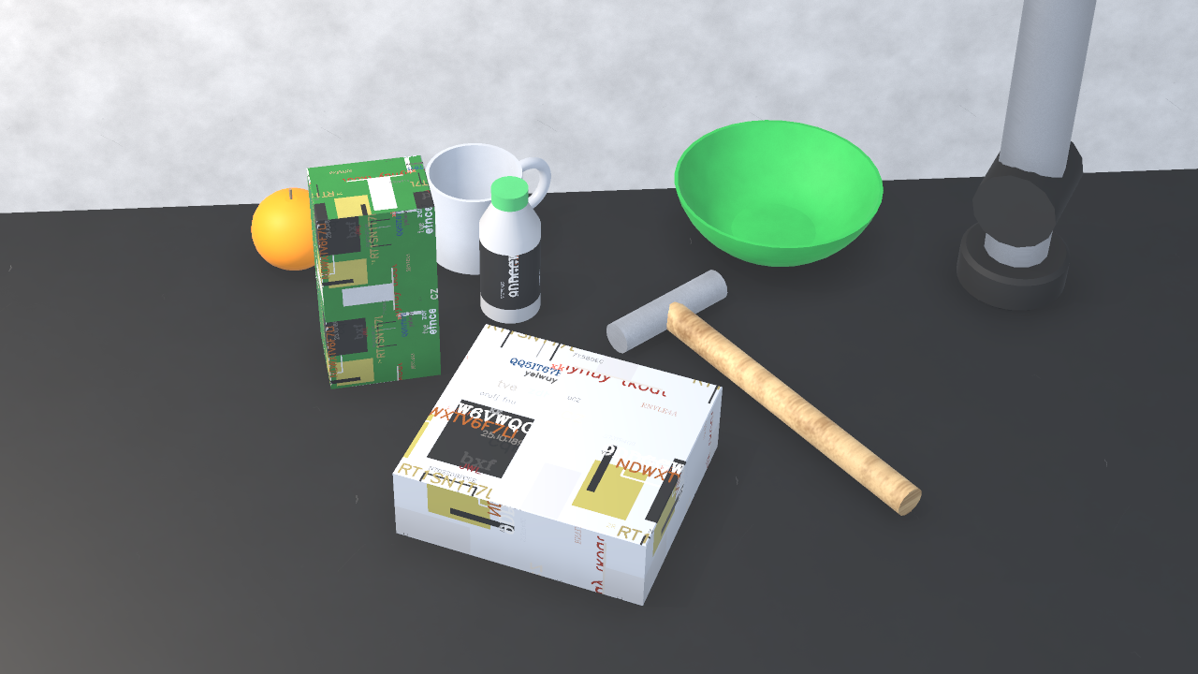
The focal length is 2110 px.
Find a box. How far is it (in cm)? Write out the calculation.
Pixel: (559, 462)
Edge pixels: (426, 420), (692, 499)
Apparent size = √((692 - 426)² + (499 - 420)²) = 277 px
Real size ≈ 20.6 cm
Depth = focal length × real size / apparent size = 2110 × 20.6 / 277 = 156.9 cm
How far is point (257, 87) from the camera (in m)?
2.189
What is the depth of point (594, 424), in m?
1.571
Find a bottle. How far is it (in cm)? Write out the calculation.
Pixel: (510, 254)
Edge pixels: (479, 249), (540, 249)
Apparent size = 540 - 479 = 61 px
Real size ≈ 4.9 cm
Depth = focal length × real size / apparent size = 2110 × 4.9 / 61 = 169.5 cm
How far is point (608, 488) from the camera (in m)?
1.522
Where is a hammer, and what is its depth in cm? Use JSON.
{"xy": [758, 383], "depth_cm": 167.0}
